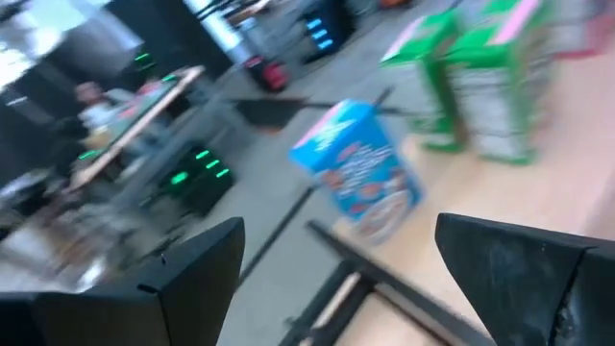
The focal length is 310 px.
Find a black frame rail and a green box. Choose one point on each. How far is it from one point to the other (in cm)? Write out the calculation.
Black frame rail: pixel (443, 326), depth ~ 22.9 cm
Green box: pixel (498, 57), depth ~ 21.4 cm
Difference across the image ~ 19.7 cm
Depth difference = 22.9 - 21.4 = 1.5 cm
Total distance = sqrt(difference across the image**2 + depth difference**2) = sqrt(19.7**2 + 1.5**2) = 19.8 cm
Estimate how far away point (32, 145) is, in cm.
240.8
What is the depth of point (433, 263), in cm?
26.5
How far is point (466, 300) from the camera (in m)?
0.232
